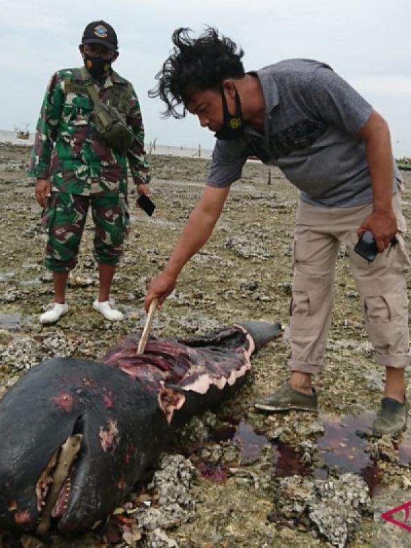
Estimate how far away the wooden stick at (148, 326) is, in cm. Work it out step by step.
Edge pixels: (156, 298), (139, 354)
Real size ≈ 29.4 cm
Size in pixels = √((156 - 139)² + (354 - 298)²) = 59 px
Focal length ≈ 510 px
Depth = focal length × real size / size in pixels = 510 × 29.4 / 59 = 254.1 cm
